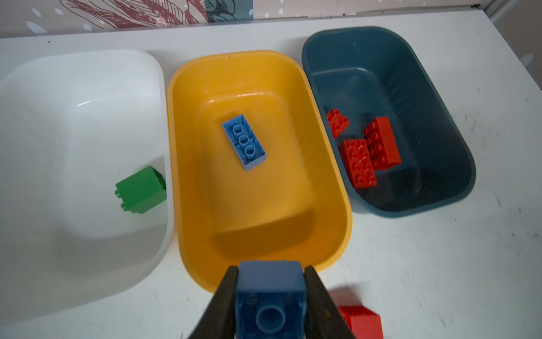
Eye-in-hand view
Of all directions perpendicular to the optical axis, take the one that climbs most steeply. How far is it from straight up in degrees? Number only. 71
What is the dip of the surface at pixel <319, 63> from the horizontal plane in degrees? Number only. 80
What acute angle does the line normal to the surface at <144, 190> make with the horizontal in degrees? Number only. 86
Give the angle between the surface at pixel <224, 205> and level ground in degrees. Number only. 1
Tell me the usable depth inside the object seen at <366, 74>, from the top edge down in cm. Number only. 6.3
